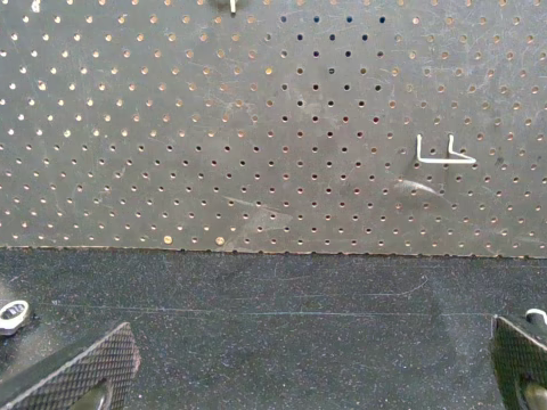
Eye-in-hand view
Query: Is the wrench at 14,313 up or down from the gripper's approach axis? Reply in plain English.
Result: In gripper coordinates, the vertical direction toward the wrench at 14,313 is down.
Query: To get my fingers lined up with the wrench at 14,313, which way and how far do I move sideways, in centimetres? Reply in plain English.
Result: The sideways correction needed to align the end effector with the wrench at 14,313 is 25 cm left.
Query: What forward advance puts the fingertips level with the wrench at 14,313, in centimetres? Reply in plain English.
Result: Ignoring sideways offset, the wrench at 14,313 is ahead of the fingertips along the gripper's pointing direction by 14 cm.
